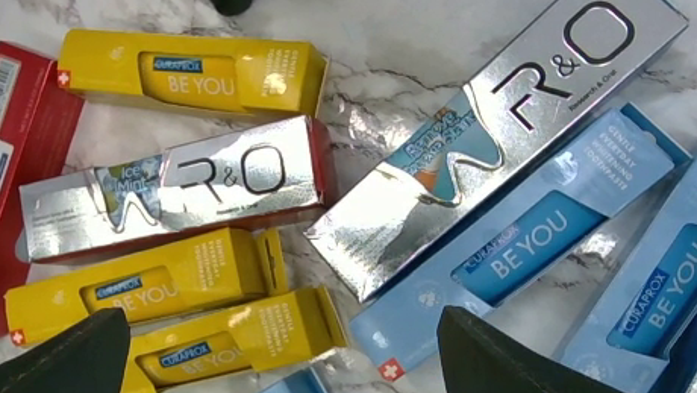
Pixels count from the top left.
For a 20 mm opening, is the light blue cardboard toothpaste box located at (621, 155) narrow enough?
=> no
